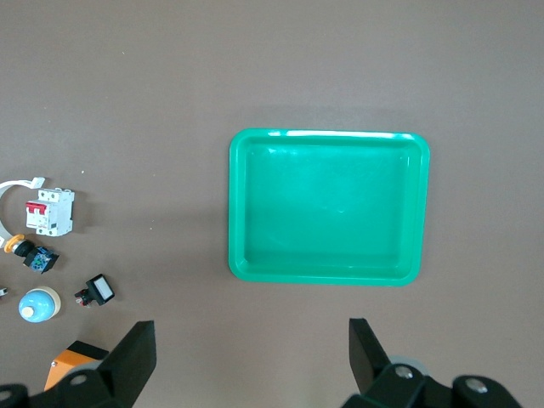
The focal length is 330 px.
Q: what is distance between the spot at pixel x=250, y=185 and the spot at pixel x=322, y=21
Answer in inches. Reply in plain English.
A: The straight-line distance between the spot at pixel x=250, y=185 and the spot at pixel x=322, y=21 is 11.8in.
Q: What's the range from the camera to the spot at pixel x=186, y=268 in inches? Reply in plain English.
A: Looking through the camera, the spot at pixel x=186, y=268 is about 23.9in away.
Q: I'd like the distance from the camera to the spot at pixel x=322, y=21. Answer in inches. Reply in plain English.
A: Along the camera's viewing axis, the spot at pixel x=322, y=21 is 21.3in out.
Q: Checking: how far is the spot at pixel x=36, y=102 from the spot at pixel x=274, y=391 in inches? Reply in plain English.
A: The actual distance between the spot at pixel x=36, y=102 and the spot at pixel x=274, y=391 is close to 27.1in.
